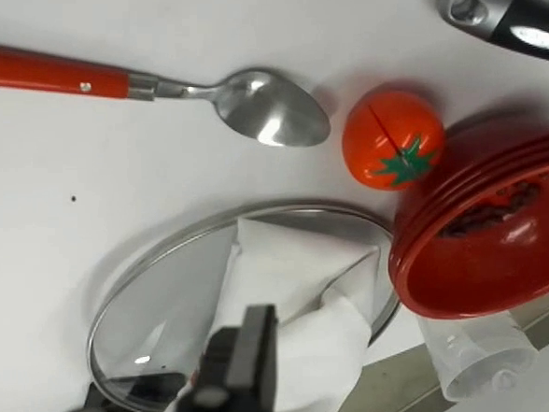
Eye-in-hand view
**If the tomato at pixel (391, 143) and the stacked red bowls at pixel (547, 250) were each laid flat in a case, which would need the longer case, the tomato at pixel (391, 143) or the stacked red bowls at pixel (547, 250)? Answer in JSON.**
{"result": "the stacked red bowls"}

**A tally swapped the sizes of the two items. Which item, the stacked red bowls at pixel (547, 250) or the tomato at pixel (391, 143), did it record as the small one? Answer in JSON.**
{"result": "the stacked red bowls"}

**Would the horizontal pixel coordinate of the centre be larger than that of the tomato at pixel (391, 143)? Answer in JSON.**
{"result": "no"}

